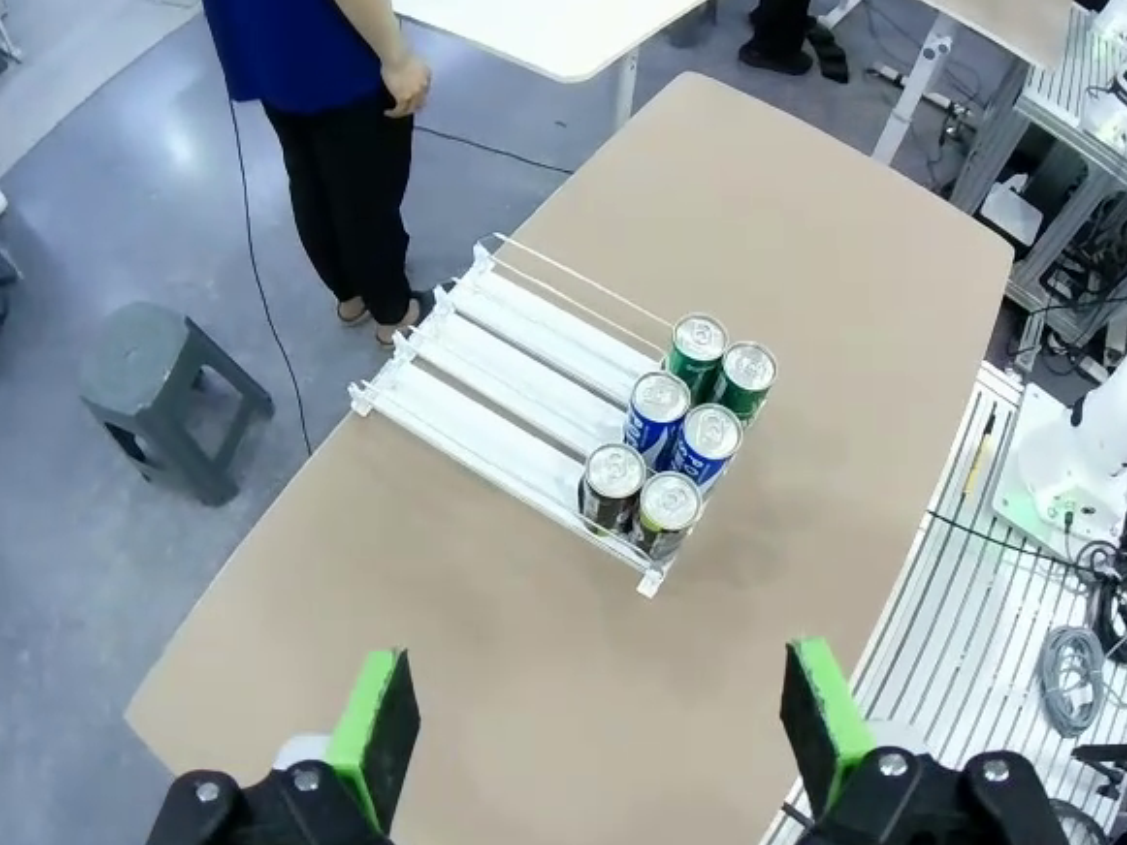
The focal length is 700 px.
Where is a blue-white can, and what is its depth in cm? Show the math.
Pixel: (660, 400)
Edge pixels: (629, 409), (678, 428)
Apparent size = √((678 − 629)² + (428 − 409)²) = 53 px
Real size ≈ 4.5 cm
Depth = focal length × real size / apparent size = 700 × 4.5 / 53 = 59.4 cm
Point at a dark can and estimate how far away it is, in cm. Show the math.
Pixel: (668, 512)
Edge pixels: (640, 497), (687, 531)
Apparent size = √((687 − 640)² + (531 − 497)²) = 58 px
Real size ≈ 4.9 cm
Depth = focal length × real size / apparent size = 700 × 4.9 / 58 = 59.1 cm
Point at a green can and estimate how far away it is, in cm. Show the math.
Pixel: (749, 371)
Edge pixels: (722, 367), (766, 391)
Apparent size = √((766 − 722)² + (391 − 367)²) = 50 px
Real size ≈ 4.5 cm
Depth = focal length × real size / apparent size = 700 × 4.5 / 50 = 63.0 cm
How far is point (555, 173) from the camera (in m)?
2.119
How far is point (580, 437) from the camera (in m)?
0.733
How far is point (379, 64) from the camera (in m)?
1.012
